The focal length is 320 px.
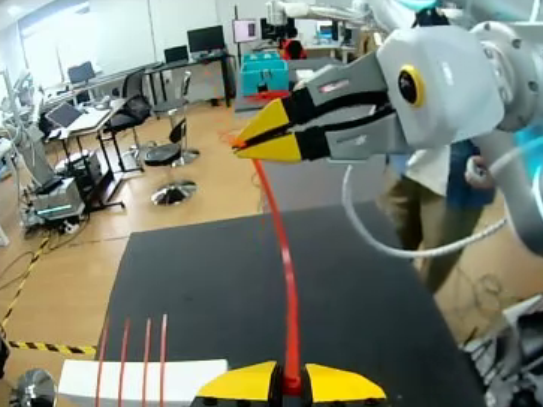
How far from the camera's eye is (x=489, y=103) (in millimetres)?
163

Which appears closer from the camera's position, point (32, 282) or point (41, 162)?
point (32, 282)

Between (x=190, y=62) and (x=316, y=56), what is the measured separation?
1.971 meters

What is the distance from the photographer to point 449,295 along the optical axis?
58.64 inches

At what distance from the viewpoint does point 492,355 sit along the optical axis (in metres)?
0.922

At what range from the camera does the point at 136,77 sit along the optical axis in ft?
9.293

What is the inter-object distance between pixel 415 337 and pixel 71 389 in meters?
0.587

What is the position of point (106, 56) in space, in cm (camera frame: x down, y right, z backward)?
(-255.6, -283.5, -448.3)

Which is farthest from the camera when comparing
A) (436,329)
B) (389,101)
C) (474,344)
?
(474,344)

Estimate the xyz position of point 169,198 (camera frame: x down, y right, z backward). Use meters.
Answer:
(-0.052, -0.847, -2.550)

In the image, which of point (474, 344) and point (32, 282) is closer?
point (474, 344)

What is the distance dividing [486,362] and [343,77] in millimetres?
1300

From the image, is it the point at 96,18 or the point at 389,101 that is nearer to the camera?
the point at 389,101

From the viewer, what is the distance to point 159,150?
2373mm

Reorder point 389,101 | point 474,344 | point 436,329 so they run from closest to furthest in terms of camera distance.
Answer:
point 389,101, point 436,329, point 474,344

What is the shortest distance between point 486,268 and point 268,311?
166.8cm

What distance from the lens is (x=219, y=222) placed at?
0.844 metres

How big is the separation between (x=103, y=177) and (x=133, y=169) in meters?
0.336

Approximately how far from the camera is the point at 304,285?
0.634 m

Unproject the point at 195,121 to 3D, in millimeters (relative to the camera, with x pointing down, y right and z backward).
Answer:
(-1099, -1027, -4081)

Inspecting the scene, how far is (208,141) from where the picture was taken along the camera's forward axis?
3464mm

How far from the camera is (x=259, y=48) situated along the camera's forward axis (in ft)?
13.892

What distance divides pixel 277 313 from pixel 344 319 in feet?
0.423
